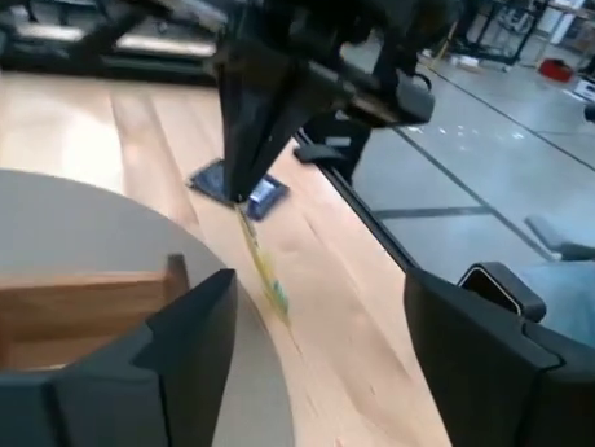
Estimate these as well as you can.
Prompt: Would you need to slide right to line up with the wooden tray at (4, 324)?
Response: No.

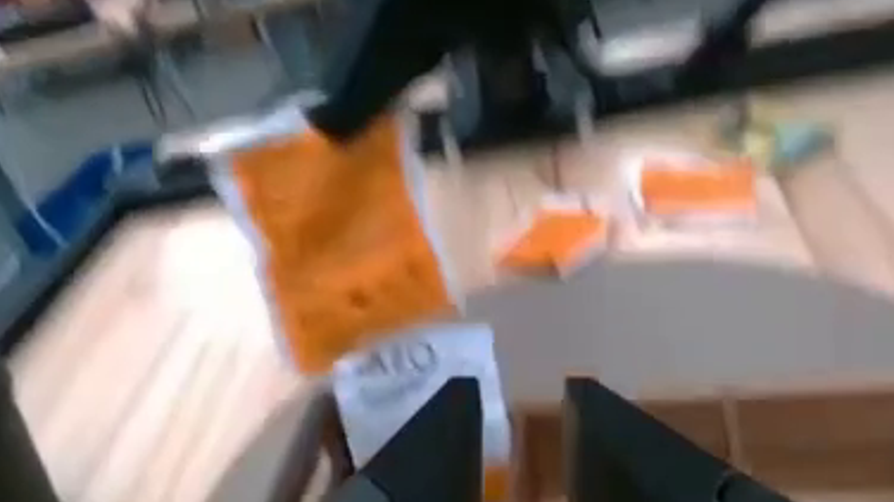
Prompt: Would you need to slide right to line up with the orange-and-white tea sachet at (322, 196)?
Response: No.

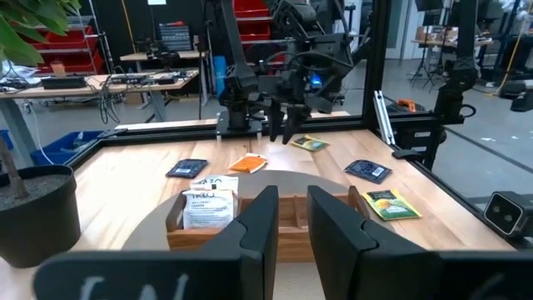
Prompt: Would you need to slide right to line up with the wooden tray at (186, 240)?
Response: No.

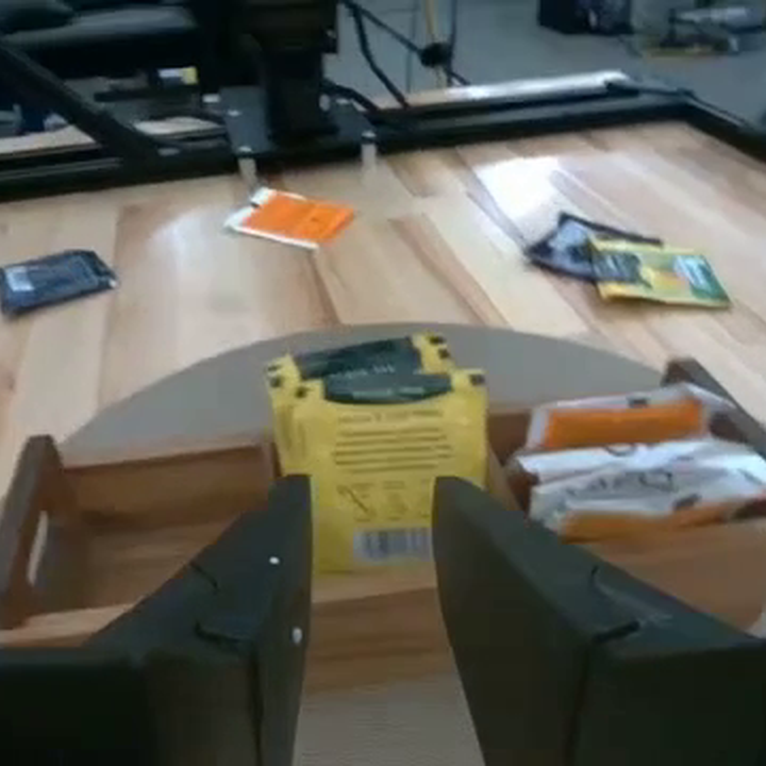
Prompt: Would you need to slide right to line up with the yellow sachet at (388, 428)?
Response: Yes.

